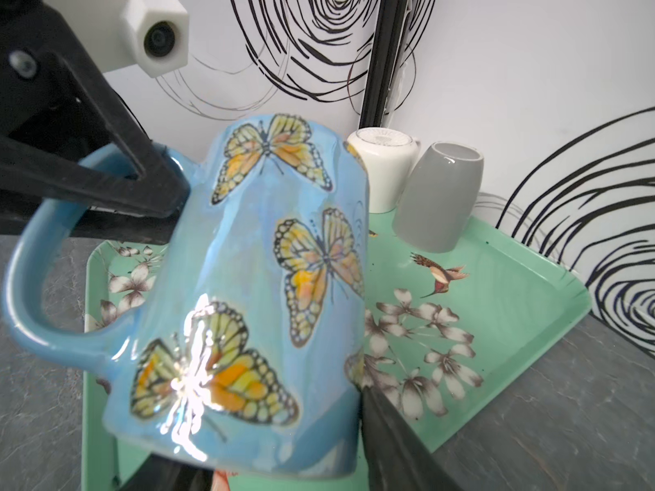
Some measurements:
To line the hand up with the handle at (37, 246), how far left or right, and how far up or down? Give it in mm. Move 79 millimeters left and 47 millimeters up.
right of the claw: the mug at (222, 362)? True or false? false
What's the lateral misalignment of the mint-green tray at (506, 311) relative to the jaws? Give it in mm. Roughly 217 millimeters right for the mint-green tray.
Would the hand remain short of the mint-green tray following a 72 millimeters forward move along its axis? True or false? true
depth of the mug at (222, 362)
Give it in mm. Approximately 67 millimeters.
Up-down offset from the TCP line to the mug at (222, 362), per the wrist camera? Give it in mm. You need 34 millimeters up.
